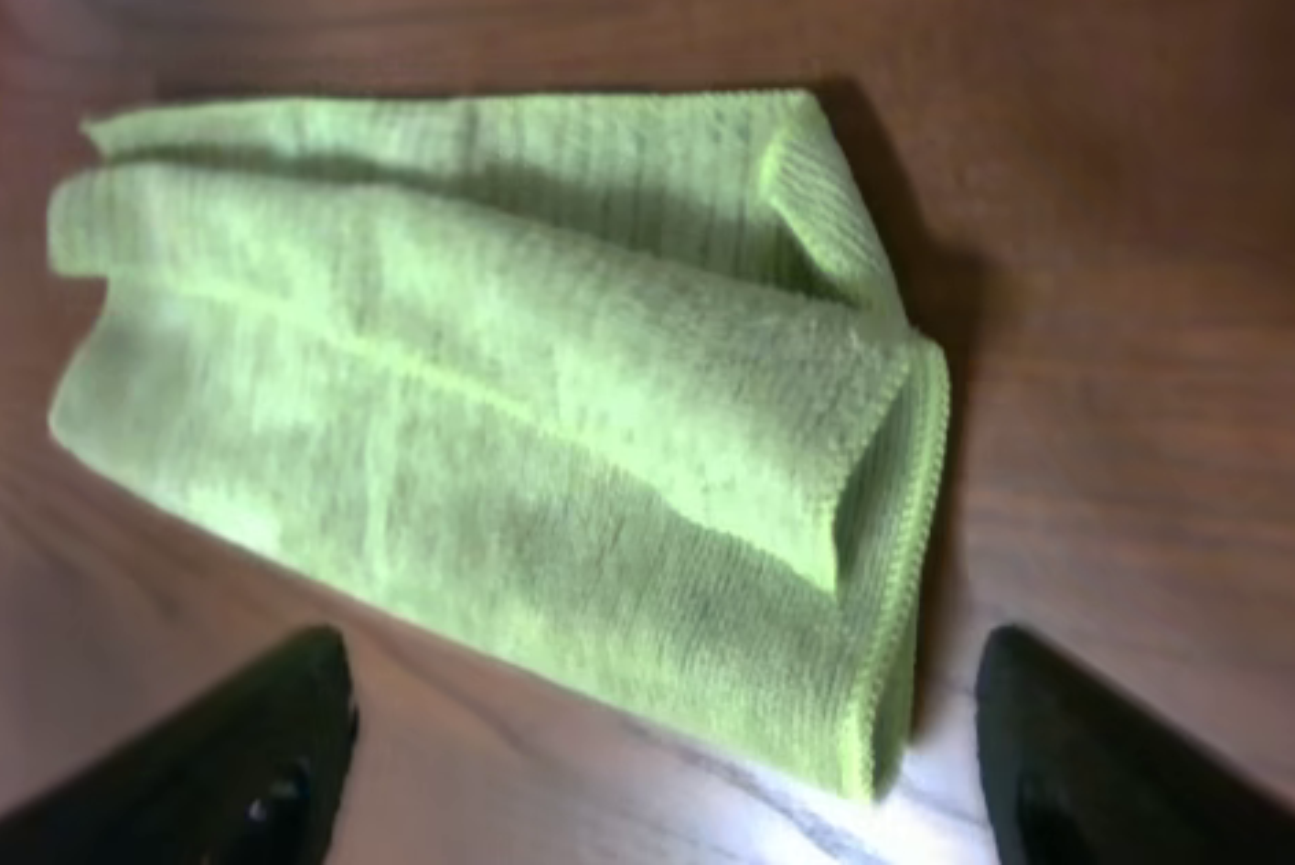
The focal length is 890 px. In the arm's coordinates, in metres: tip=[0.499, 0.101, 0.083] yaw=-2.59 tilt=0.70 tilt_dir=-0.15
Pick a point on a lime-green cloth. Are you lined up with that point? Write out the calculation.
Lime-green cloth: pixel (506, 358)
Where the gripper would land if it went straight down: (893, 559)
Offset right in the image: about -0.088 m
Offset up in the image: about 0.036 m
Image right, in the arm's axes = (cos(yaw), sin(yaw)) = (cos(-2.59), sin(-2.59)) = (-0.852, -0.524)
Image up, in the arm's axes = (-sin(yaw), cos(yaw)) = (0.524, -0.852)
Move = offset right * image right + offset up * image up = -0.088 * (-0.852, -0.524) + 0.036 * (0.524, -0.852) = (0.094, 0.015) m
Target = tip + move = (0.499, 0.101) + (0.094, 0.015) = (0.593, 0.116) m
Distance to move = sqrt(0.094^2 + 0.015^2) = 0.095 m
Lined up (within 0.02 m)? 0.095 >= 0.02, so no
